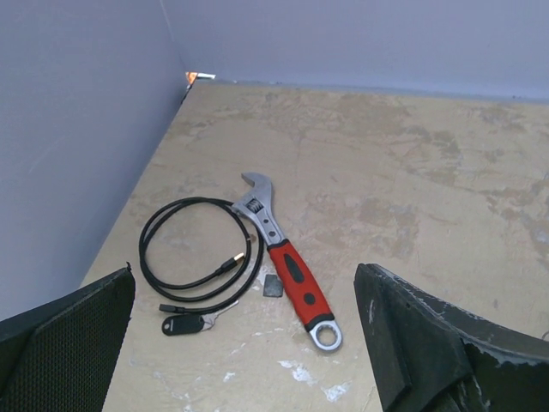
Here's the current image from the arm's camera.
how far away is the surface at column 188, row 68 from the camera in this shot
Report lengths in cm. About 70 centimeters.
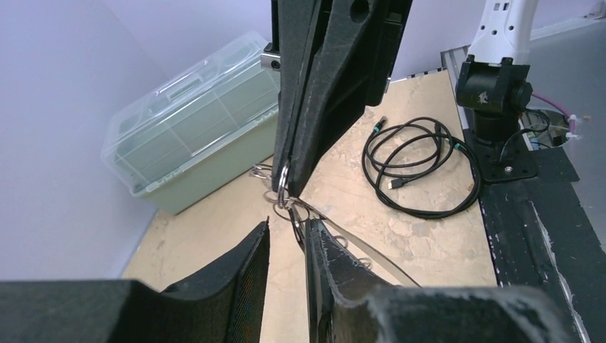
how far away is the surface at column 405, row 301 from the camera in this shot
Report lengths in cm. About 3 centimeters.
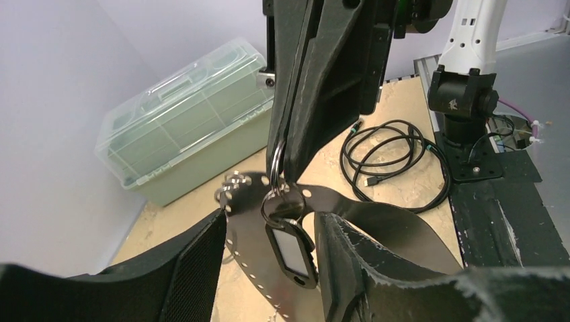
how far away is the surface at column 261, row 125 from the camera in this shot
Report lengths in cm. About 67 centimeters.
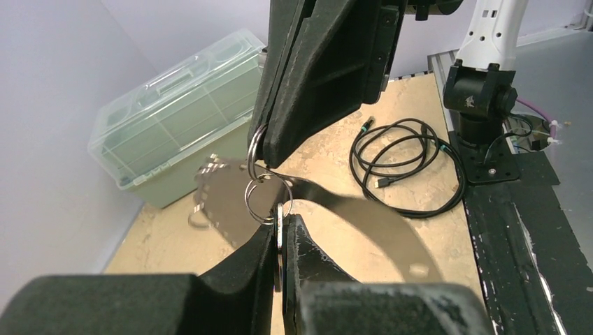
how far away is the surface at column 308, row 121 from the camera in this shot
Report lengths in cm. About 14 centimeters.
